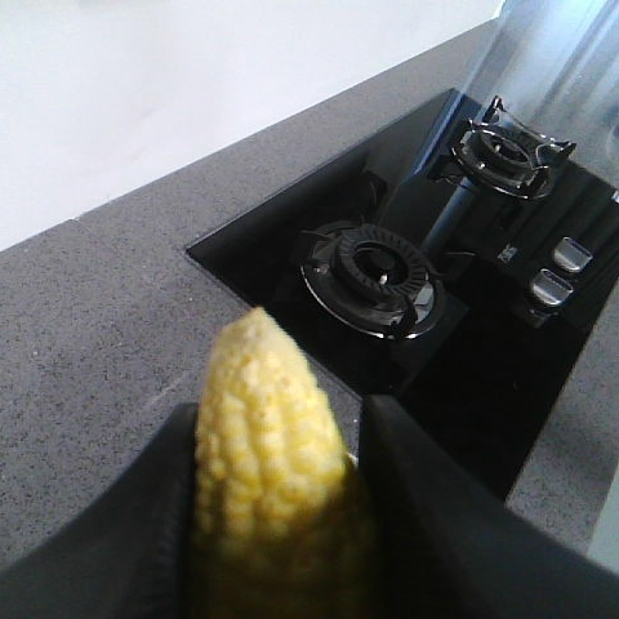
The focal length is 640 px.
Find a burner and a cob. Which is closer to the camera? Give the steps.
Burner: at (364, 271), depth ≈ 70.9 cm
Cob: at (284, 540), depth ≈ 8.5 cm
Compare the depths: 8.5 < 70.9
Closer: cob
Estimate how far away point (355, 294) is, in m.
0.70
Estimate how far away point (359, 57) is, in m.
1.02
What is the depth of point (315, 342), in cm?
65.4
